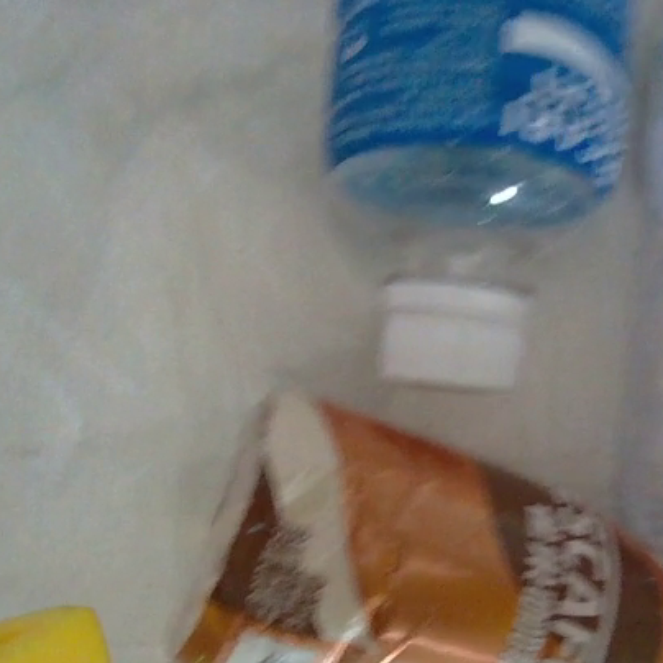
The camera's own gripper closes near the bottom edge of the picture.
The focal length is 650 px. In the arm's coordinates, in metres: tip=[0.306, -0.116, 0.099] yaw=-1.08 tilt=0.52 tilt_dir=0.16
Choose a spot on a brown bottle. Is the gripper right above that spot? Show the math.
Brown bottle: at (465, 608)
Going straight down, the gripper lands at: (408, 604)
Offset right in the image ≈ 0.010 m
Offset up in the image ≈ -0.002 m
Image right, in the arm's axes = (cos(yaw), sin(yaw)) = (cos(-1.08), sin(-1.08)) = (0.471, -0.882)
Image up, in the arm's axes = (-sin(yaw), cos(yaw)) = (0.882, 0.471)
Move = offset right * image right + offset up * image up = 0.010 * (0.471, -0.882) + (-0.002) * (0.882, 0.471) = (0.003, -0.010) m
New position = tip + move = (0.306, -0.116) + (0.003, -0.010) = (0.309, -0.126) m
Length of the move = sqrt(0.003^2 + (-0.010)^2) = 0.010 m
Lined up (within 0.02 m)? 0.010 < 0.02, so yes
